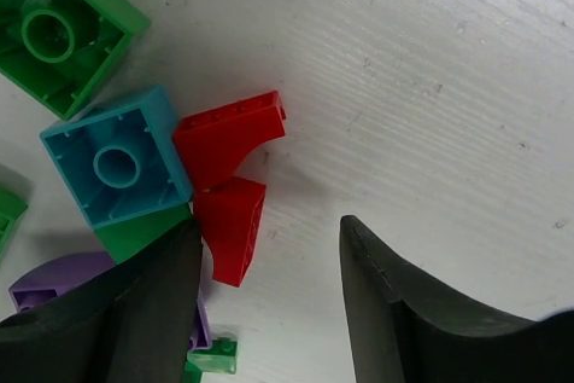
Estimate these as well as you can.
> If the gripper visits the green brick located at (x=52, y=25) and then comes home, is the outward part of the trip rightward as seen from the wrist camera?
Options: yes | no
no
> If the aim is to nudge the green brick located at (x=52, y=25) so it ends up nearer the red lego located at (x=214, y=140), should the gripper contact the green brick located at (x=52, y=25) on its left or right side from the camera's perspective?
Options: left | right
left
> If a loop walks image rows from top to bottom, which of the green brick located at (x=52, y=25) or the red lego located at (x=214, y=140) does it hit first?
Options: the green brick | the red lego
the green brick
